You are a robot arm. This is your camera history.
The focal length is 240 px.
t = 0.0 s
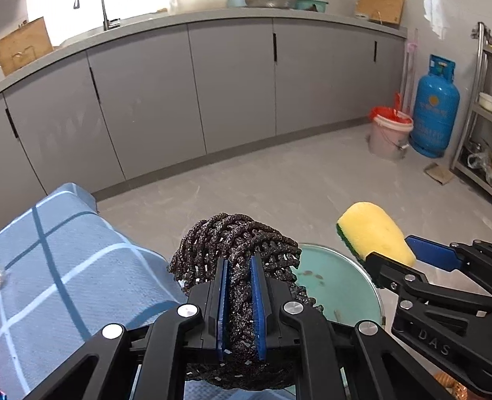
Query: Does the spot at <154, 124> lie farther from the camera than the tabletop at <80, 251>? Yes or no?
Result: yes
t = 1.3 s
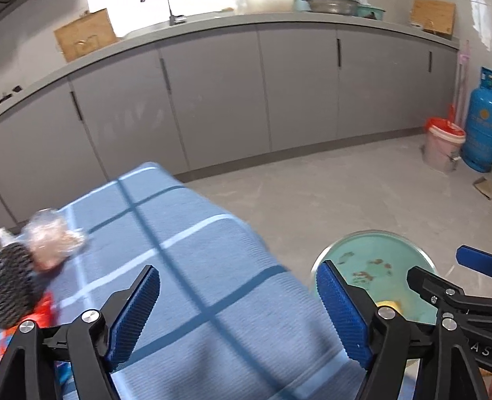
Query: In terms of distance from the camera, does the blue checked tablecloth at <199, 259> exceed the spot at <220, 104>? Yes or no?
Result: no
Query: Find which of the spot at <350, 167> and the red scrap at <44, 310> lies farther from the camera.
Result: The spot at <350, 167>.
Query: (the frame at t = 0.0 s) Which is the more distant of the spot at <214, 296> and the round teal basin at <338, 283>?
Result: The round teal basin at <338, 283> is further away.
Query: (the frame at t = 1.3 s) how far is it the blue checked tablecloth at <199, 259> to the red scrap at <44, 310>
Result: Approximately 18.9 cm.
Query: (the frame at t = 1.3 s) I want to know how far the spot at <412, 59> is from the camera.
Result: Maybe 108.1 cm.
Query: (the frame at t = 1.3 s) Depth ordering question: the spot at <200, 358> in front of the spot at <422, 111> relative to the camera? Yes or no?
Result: yes
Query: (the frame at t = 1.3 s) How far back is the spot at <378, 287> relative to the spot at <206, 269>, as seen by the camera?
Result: Close to 18.0 cm.
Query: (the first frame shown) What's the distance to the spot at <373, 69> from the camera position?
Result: Looks like 135.0 cm.
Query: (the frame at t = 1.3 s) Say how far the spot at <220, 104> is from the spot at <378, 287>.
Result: Close to 95.8 cm.
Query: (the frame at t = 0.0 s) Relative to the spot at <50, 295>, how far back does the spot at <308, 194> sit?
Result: 89.6 cm behind.
